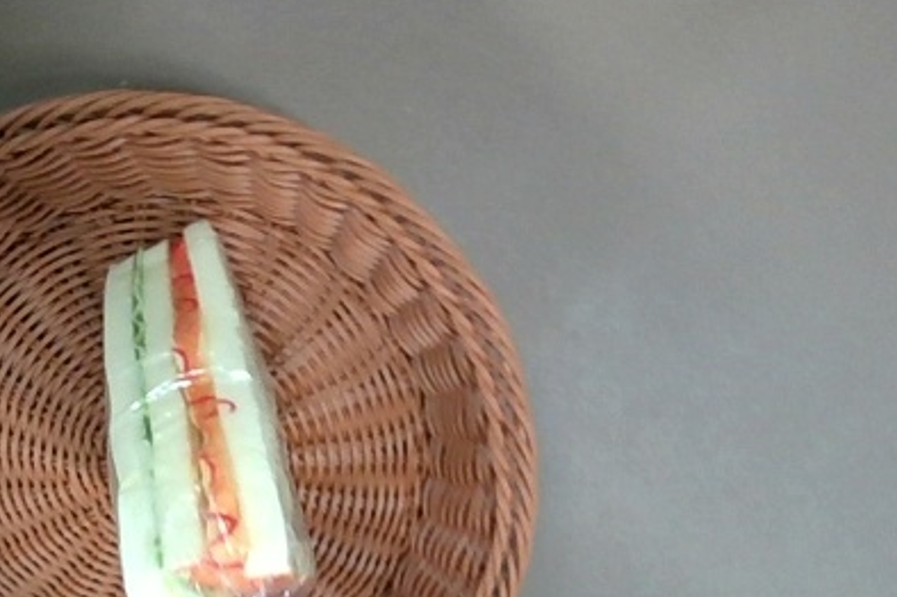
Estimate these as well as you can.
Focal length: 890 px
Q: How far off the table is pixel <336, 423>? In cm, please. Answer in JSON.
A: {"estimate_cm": 1.9}
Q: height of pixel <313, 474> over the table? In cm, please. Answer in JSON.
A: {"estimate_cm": 2.0}
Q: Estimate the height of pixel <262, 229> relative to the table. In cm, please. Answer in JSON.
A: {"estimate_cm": 1.5}
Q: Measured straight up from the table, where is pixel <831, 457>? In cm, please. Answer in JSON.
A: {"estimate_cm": 0.0}
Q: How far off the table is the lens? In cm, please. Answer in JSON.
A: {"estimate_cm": 37.6}
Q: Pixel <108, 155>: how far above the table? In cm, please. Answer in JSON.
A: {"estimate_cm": 4.0}
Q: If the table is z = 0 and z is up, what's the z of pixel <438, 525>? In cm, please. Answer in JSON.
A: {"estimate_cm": 2.5}
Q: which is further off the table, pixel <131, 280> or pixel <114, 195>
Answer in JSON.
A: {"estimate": "pixel <131, 280>"}
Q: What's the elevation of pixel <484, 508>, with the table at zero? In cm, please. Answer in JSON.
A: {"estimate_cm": 5.0}
